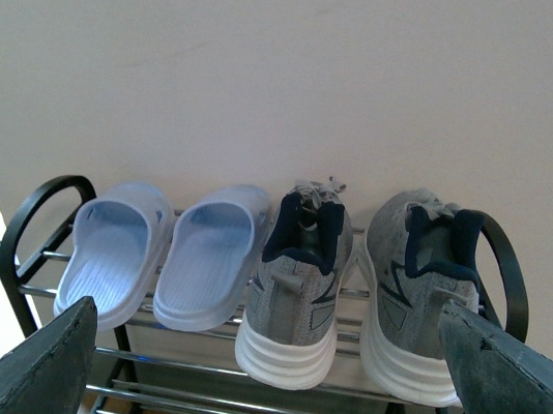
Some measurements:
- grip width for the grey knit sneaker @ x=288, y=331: 62 mm.
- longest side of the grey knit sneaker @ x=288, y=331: 196 mm.
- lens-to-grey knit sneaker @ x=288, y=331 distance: 304 mm.
